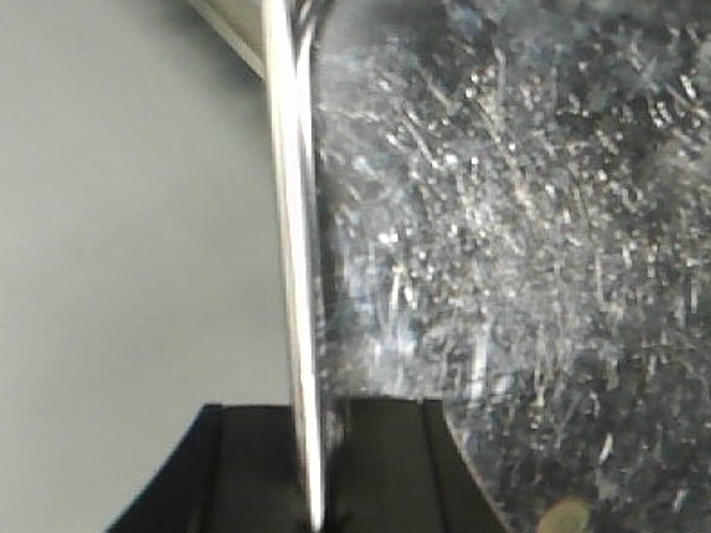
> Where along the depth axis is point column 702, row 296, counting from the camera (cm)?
It's roughly 16.5 centimeters from the lens.
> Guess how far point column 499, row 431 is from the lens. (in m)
Around 0.151 meters.
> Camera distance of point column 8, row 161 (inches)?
Depth: 54.3 inches.
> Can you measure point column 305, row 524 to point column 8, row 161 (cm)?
Best guess: 140.8 centimeters.
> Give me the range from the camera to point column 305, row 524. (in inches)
About 3.8 inches from the camera.
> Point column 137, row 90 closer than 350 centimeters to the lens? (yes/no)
yes
